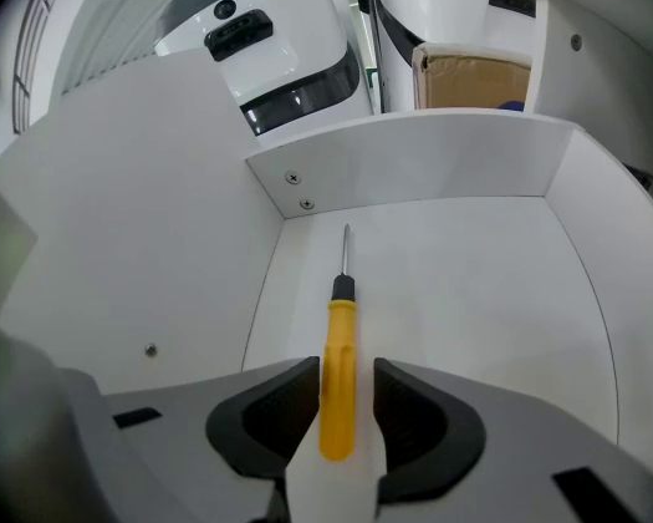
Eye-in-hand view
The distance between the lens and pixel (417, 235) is 0.146m.
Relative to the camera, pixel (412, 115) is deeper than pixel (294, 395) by 0.028m.
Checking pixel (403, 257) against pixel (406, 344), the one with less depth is pixel (406, 344).
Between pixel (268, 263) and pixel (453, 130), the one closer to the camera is pixel (453, 130).
